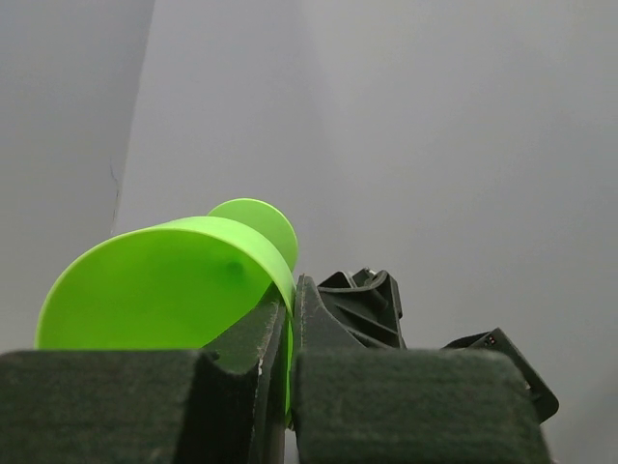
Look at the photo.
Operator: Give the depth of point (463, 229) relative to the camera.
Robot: 56.8 centimetres
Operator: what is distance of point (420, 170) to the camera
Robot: 57.0 centimetres
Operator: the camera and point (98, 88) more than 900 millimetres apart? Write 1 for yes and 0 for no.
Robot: 0
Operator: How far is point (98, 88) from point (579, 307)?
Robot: 84.1 centimetres
